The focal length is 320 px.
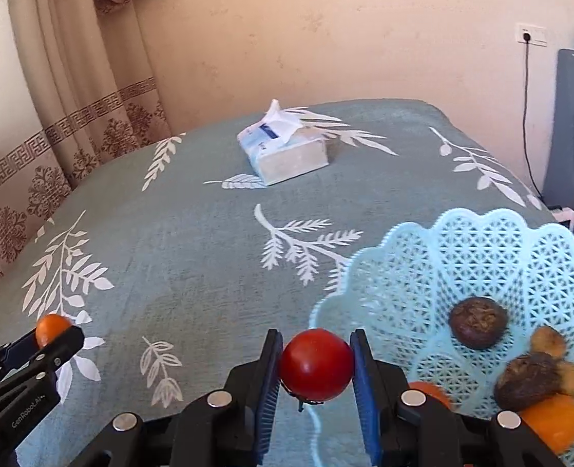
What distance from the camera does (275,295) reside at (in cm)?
25.7

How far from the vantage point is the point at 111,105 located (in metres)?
0.755

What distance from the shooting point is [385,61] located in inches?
39.62

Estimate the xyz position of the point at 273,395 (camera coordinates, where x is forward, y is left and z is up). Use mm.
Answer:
(92, 5, -52)

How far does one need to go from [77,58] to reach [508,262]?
1012mm

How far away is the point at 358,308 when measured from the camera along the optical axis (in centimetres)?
18.2

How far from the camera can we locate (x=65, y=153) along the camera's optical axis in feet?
2.006

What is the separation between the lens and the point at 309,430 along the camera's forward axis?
0.162m

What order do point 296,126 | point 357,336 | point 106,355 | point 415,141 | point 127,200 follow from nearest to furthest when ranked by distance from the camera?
point 357,336
point 106,355
point 296,126
point 415,141
point 127,200

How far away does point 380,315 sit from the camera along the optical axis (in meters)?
0.188

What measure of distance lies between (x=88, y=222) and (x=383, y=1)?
3.700ft

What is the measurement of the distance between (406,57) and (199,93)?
0.784 m

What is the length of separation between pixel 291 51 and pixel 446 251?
1056 millimetres

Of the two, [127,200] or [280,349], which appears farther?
[127,200]

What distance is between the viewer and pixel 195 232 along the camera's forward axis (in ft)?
1.172

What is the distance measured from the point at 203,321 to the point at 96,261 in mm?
217

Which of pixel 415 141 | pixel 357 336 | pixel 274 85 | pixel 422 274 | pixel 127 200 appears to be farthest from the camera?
pixel 274 85

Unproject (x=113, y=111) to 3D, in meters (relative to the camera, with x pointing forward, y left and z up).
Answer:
(0.765, 0.504, 0.359)

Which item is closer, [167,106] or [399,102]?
[399,102]

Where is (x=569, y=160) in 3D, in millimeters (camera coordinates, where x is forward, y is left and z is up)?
(970, -1252, 374)

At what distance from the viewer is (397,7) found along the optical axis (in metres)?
0.878

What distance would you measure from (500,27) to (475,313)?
1.329m

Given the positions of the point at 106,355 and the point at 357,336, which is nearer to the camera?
the point at 357,336
